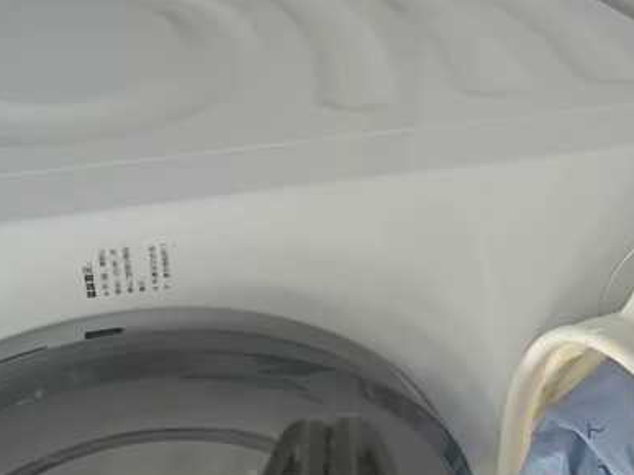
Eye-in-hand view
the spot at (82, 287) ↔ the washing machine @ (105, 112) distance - 111 millimetres.
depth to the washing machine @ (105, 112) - 495 millimetres.
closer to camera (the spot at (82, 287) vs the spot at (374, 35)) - The spot at (82, 287).
